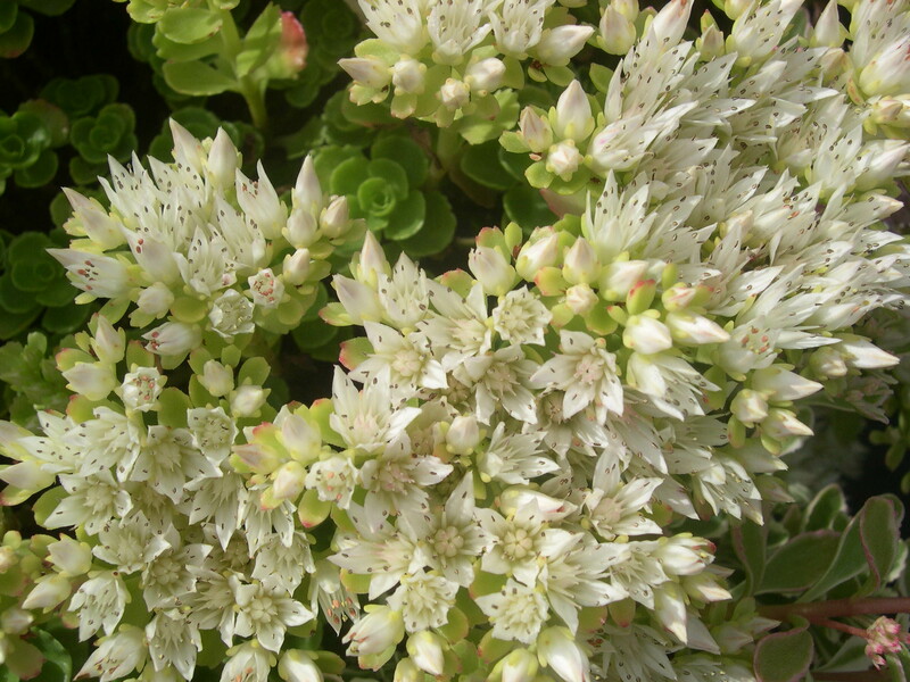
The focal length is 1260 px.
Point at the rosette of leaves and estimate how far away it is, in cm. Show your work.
Position in the image: (390, 192)
Endpoints: (328, 147), (449, 241)
Size in pixels = sqrt((449 - 328)**2 + (241 - 147)**2) = 153 px
Actual size ~ 2.3 cm
Distance from the camera = focal length * actual size / size in pixels = 1260 * 2.3 / 153 = 18.9 cm
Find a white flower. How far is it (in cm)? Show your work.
Position in the image: (582, 375)
Endpoints: (560, 332), (618, 413)
Size in pixels = sqrt((618 - 560)**2 + (413 - 332)**2) = 100 px
Actual size ~ 1.2 cm
Distance from the camera = focal length * actual size / size in pixels = 1260 * 1.2 / 100 = 15.1 cm
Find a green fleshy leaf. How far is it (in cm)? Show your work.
Position in the image: (800, 562)
Endpoints: (757, 592), (838, 533)
Size in pixels = sqrt((838 - 757)**2 + (592 - 533)**2) = 100 px
Actual size ~ 1.6 cm
Distance from the camera = focal length * actual size / size in pixels = 1260 * 1.6 / 100 = 20.2 cm
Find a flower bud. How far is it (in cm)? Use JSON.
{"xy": [562, 43], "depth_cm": 16.7}
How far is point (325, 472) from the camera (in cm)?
15.0
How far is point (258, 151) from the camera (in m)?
0.197
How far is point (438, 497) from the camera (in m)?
0.161
